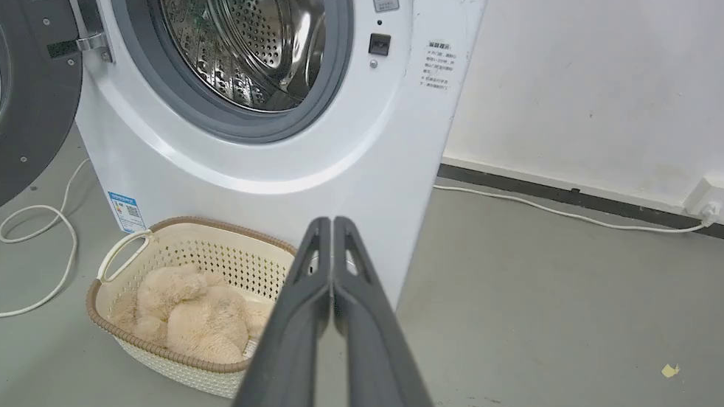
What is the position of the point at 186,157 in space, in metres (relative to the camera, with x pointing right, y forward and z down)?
(-0.293, 0.582, -0.078)

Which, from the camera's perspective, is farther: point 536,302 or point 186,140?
point 536,302

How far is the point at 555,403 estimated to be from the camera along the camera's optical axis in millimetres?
611

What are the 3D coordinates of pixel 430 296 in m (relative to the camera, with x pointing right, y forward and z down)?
(0.139, 0.759, 0.188)

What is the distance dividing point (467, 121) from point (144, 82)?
760mm

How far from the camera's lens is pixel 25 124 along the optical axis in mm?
439

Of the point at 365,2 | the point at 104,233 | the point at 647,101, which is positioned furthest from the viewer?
the point at 647,101

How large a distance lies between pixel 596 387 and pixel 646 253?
0.45m

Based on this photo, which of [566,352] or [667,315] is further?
[667,315]

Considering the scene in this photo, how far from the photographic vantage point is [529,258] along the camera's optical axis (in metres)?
0.88

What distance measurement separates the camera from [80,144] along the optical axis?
1039 millimetres

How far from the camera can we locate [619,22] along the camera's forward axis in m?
0.78

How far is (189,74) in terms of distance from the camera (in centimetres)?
56.4

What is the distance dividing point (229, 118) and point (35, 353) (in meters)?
0.52

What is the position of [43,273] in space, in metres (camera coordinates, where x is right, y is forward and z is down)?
(-0.650, 0.665, 0.143)

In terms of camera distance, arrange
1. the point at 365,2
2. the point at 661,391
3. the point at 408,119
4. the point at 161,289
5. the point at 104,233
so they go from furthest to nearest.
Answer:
the point at 104,233, the point at 661,391, the point at 161,289, the point at 408,119, the point at 365,2

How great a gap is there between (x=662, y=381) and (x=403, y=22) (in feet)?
2.45

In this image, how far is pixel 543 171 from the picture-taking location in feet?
3.32

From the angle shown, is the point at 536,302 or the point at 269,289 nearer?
the point at 269,289

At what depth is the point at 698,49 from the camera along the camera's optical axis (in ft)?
2.55

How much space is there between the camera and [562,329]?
28.61 inches

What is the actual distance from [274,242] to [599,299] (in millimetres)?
681

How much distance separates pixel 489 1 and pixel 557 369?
2.452 ft
